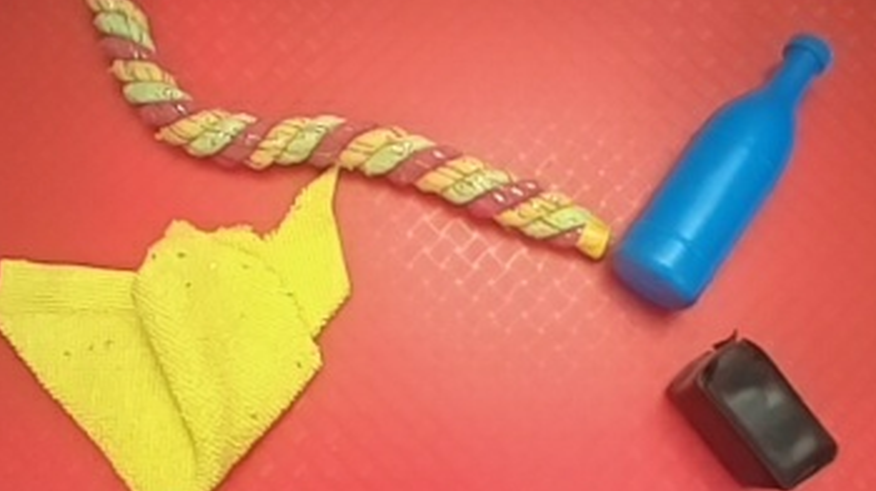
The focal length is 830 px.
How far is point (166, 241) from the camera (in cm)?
28.0
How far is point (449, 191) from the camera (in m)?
0.285
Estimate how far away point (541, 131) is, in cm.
29.9
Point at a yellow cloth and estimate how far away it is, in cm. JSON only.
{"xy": [178, 356], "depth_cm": 26.3}
